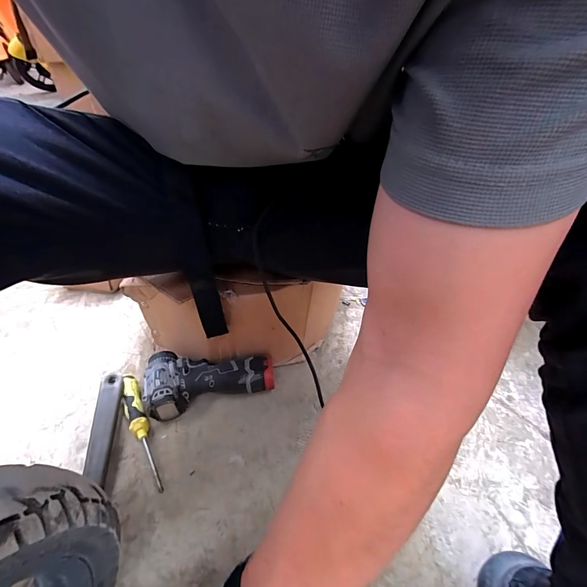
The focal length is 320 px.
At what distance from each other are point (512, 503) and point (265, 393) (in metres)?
0.357

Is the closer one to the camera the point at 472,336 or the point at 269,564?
the point at 472,336

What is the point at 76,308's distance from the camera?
2.298 ft

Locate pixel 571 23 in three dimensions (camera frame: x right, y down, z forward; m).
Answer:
(0.087, -0.084, 0.099)

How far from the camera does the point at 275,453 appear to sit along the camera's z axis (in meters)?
0.453

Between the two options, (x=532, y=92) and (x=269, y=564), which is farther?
(x=269, y=564)

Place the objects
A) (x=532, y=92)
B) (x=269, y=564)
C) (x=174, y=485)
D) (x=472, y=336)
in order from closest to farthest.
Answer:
(x=532, y=92), (x=472, y=336), (x=269, y=564), (x=174, y=485)

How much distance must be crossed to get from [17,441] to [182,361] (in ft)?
0.839

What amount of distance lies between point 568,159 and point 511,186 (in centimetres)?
2.1

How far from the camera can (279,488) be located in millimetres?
422

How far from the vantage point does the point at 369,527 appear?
0.161 meters

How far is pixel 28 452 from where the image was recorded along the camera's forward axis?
1.519ft

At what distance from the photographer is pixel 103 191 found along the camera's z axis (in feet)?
0.965

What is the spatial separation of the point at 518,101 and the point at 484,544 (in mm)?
464

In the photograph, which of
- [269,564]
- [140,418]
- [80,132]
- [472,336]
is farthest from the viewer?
[140,418]

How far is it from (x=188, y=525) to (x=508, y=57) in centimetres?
50.4

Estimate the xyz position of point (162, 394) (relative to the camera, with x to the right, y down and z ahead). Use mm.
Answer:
(-192, 148, 468)

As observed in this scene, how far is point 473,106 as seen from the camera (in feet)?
0.371

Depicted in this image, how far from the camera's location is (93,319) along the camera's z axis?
67.4cm

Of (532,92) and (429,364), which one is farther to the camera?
(429,364)

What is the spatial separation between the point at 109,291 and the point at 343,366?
0.558m

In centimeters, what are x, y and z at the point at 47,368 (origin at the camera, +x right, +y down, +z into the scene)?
(-44.3, 13.5, 57.4)

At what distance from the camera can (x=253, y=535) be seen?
382mm
